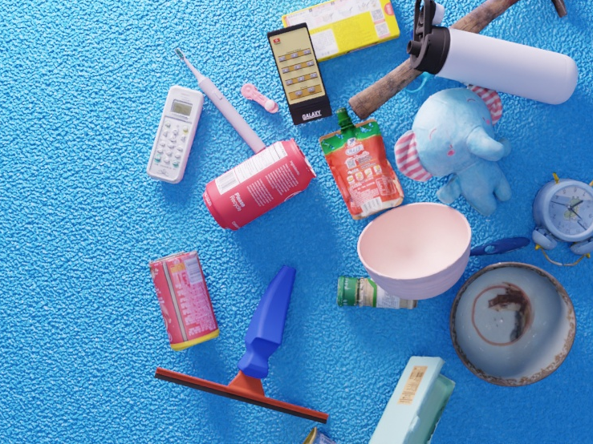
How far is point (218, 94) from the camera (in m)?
1.02
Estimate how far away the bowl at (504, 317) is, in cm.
97.4
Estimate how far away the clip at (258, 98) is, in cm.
102.9
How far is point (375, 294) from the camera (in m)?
0.98
